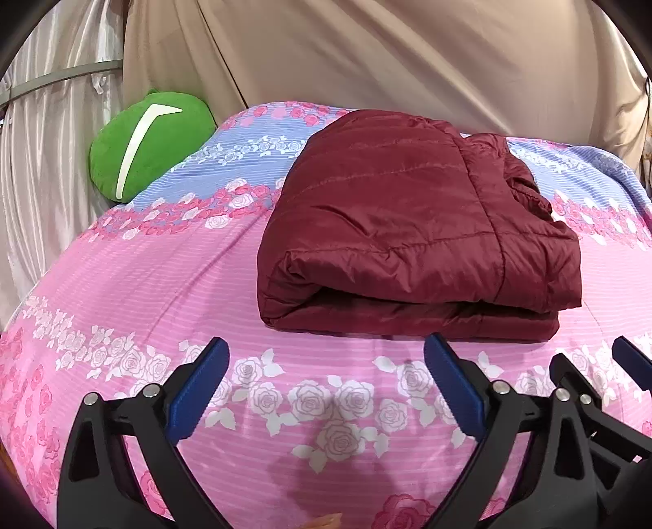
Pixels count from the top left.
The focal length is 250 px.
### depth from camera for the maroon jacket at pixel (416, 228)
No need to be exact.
About 5 inches

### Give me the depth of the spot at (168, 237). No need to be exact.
About 12 inches

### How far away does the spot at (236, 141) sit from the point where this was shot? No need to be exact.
About 19 inches

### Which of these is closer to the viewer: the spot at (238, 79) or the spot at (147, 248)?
The spot at (147, 248)

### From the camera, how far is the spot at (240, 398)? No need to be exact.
About 6 inches

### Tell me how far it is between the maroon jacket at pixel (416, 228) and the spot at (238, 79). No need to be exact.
About 25 inches

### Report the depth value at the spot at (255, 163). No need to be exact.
About 18 inches

